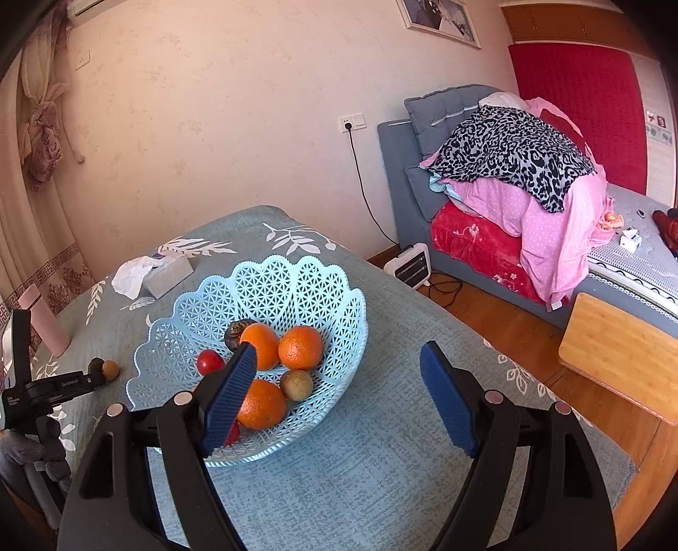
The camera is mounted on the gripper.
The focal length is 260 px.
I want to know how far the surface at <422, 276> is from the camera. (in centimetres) 142.2 centimetres
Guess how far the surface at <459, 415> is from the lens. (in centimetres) 6.8 centimetres
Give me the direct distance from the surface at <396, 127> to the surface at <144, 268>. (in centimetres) 145.5 centimetres
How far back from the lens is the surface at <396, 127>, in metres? 1.314 metres
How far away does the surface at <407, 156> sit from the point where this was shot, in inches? 54.1 inches
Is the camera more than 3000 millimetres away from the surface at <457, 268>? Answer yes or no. no
